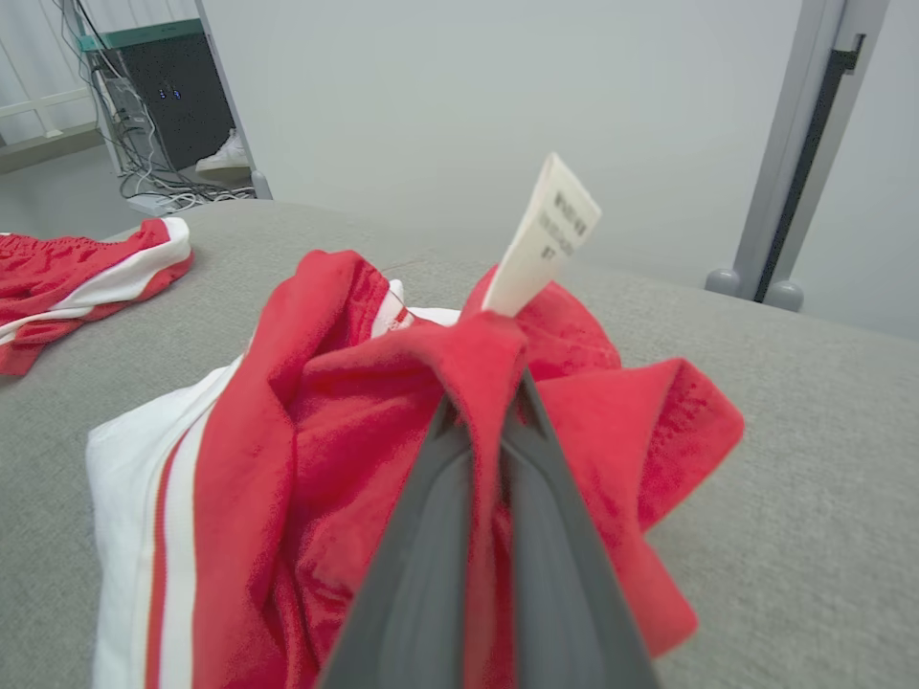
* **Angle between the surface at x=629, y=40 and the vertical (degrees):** 1 deg
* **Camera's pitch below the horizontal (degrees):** 35 deg
